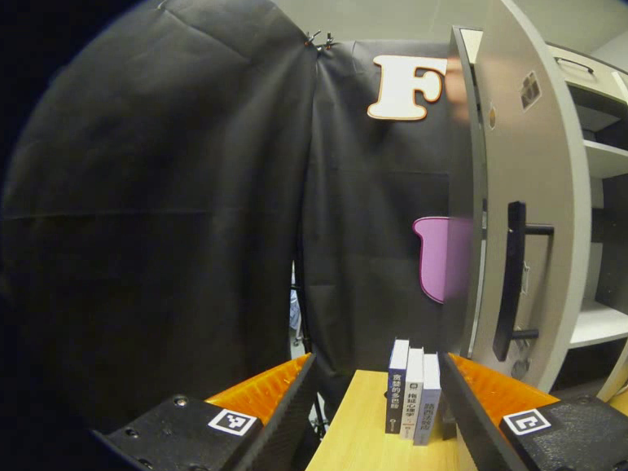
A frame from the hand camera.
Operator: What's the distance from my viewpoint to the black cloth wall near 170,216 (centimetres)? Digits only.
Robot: 37.7
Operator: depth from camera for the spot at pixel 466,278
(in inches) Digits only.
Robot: 14.5
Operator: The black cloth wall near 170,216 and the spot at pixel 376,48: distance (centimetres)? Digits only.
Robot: 87.7
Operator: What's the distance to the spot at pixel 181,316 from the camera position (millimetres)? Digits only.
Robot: 382
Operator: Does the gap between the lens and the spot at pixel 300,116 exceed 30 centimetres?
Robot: yep
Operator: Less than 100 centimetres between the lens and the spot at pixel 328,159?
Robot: yep
